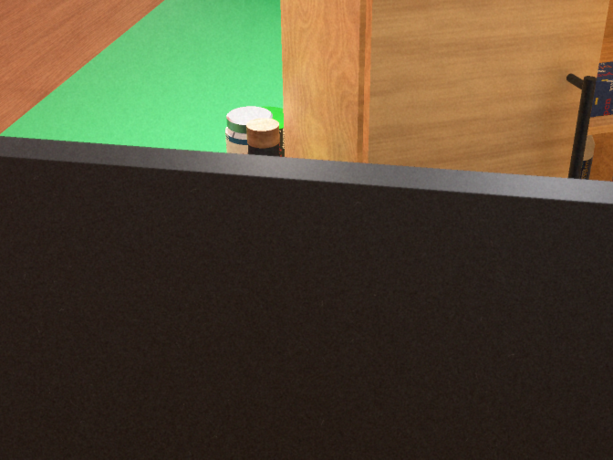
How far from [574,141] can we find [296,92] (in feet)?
1.010

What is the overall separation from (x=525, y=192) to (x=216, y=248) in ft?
0.445

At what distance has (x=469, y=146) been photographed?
0.776 meters

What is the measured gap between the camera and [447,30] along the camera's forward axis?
71.3 cm

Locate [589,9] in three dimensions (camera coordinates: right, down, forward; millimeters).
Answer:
(250, -195, 744)

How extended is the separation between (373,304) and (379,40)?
1.225ft

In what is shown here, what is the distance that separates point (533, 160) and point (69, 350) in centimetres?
52.1

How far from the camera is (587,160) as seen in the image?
1037 millimetres

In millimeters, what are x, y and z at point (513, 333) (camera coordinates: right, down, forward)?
(91, 46, 372)

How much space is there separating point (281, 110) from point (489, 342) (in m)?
0.788

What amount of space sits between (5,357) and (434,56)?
17.34 inches

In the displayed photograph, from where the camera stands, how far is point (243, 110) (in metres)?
1.052

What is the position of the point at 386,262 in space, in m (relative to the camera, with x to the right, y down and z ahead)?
(0.034, 0.014, 0.366)

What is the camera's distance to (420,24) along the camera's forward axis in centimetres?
70.3

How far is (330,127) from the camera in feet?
2.711

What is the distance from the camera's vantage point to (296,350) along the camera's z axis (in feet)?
1.309

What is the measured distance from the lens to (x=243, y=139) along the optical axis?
3.368ft

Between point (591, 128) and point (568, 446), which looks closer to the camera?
point (568, 446)

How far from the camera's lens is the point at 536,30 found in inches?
29.07
